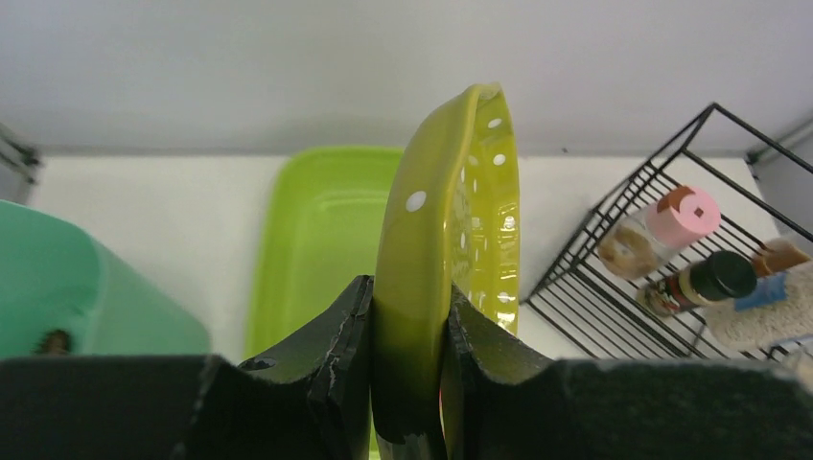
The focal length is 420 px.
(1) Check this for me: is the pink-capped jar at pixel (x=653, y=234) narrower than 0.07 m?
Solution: Yes.
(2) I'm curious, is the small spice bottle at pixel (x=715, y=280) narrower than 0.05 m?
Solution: Yes.
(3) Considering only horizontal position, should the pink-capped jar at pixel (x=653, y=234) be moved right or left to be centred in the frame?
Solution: Left.
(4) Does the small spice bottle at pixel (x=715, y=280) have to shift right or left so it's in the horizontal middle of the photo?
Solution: Left.
